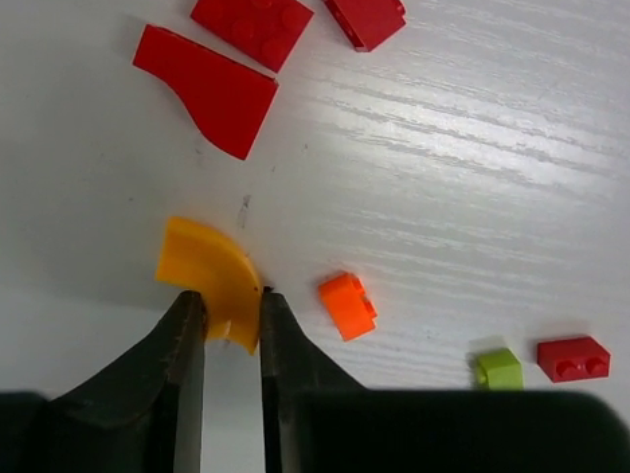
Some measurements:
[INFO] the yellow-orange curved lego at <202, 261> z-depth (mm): 143
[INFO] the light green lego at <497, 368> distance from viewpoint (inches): 6.0
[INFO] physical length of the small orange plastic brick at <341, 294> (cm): 1.7
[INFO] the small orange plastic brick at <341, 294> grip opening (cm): 1.1
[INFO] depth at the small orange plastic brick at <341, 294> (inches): 5.7
